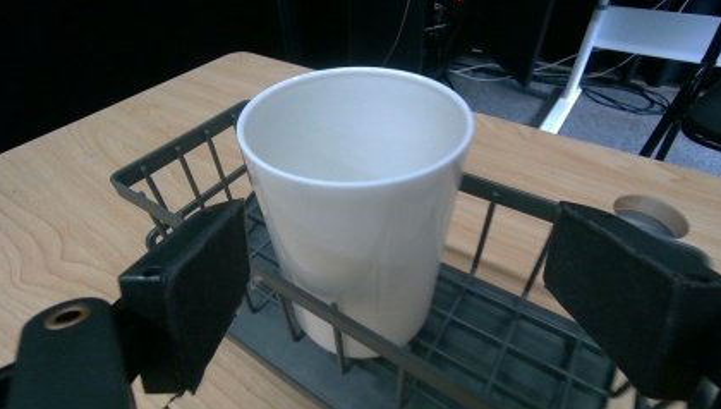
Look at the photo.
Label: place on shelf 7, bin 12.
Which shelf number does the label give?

The label gives shelf 7.

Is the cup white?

Yes, the cup is white.

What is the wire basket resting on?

A wooden table

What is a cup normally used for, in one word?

Drinking

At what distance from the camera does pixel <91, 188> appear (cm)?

I'd estimate 32.9 cm.

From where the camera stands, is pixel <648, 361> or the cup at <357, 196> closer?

Pixel <648, 361> is in front.

